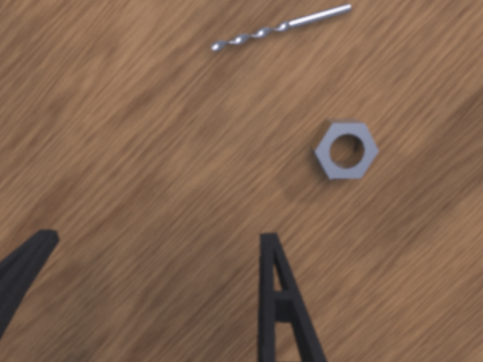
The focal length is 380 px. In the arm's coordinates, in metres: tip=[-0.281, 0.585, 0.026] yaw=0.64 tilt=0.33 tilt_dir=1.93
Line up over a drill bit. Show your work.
Drill bit: at (285, 26)
Spot straight below the gripper: (183, 173)
Error right in the picture ≈ 0.046 m
Error up in the picture ≈ 0.069 m
Picture right, in the arm's axes = (cos(yaw), sin(yaw)) = (cos(0.64), sin(0.64)) = (0.802, 0.597)
Picture up, in the arm's axes = (-sin(yaw), cos(yaw)) = (-0.597, 0.802)
Move = error right × picture right + error up × picture up = 0.046 × (0.802, 0.597) + 0.069 × (-0.597, 0.802) = (-0.004, 0.083) m
New position = tip + move = (-0.281, 0.585) + (-0.004, 0.083) = (-0.285, 0.668) m
Distance to move = √((-0.004)² + 0.083²) = 0.083 m
Lined up to begin with (within 0.02 m)? 0.083 ≥ 0.02, so no
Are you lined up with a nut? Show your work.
Nut: at (354, 158)
Spot straight below the gripper: (183, 173)
Error right in the picture ≈ 0.082 m
Error up in the picture ≈ 0.009 m
Picture right, in the arm's axes = (cos(yaw), sin(yaw)) = (cos(0.64), sin(0.64)) = (0.802, 0.597)
Picture up, in the arm's axes = (-sin(yaw), cos(yaw)) = (-0.597, 0.802)
Move = error right × picture right + error up × picture up = 0.082 × (0.802, 0.597) + 0.009 × (-0.597, 0.802) = (0.060, 0.056) m
New position = tip + move = (-0.281, 0.585) + (0.060, 0.056) = (-0.221, 0.641) m
Distance to move = √(0.060² + 0.056²) = 0.082 m
Lined up (within 0.02 m)? 0.082 ≥ 0.02, so no
